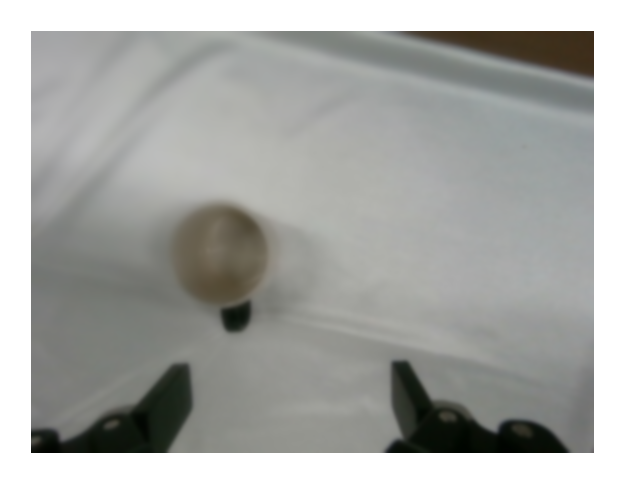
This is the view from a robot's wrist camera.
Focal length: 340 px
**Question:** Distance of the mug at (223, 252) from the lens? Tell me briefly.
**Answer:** Approximately 38.0 centimetres.

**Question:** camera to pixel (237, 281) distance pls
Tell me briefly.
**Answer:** It's 38.1 centimetres away.

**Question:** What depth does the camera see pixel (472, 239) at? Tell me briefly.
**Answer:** Around 37.5 centimetres.

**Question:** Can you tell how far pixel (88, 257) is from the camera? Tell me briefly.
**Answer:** Looks like 38.6 centimetres.

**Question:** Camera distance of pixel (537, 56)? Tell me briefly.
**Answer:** I'd say 36.4 centimetres.

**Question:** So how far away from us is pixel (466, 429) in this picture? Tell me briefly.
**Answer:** Pixel (466, 429) sits about 9.8 centimetres away.

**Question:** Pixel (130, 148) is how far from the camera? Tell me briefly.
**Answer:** 37.9 centimetres from the camera.

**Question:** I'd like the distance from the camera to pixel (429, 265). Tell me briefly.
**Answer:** That's 37.8 centimetres.

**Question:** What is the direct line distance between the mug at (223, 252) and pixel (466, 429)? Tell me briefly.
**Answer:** That's roughly 32.0 centimetres.

